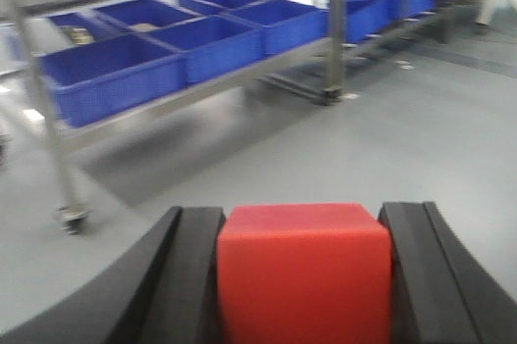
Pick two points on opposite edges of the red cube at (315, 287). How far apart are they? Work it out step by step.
Physical span ≈ 3.3 cm
Opposite edges: (218, 288), (390, 287)
Apparent span = √((390 - 218)² + (288 - 287)²) = 172 px
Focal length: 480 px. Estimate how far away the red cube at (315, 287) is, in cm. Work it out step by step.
Distance from the camera = focal length · physical span / apparent span = 480 · 3.3 / 172 = 9.2 cm
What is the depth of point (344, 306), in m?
0.093
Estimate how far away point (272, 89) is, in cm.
283.1
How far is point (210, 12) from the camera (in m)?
2.462
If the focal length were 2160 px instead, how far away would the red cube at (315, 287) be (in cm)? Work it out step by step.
Distance from the camera = focal length · physical span / apparent span = 2160 · 3.3 / 172 = 41.4 cm
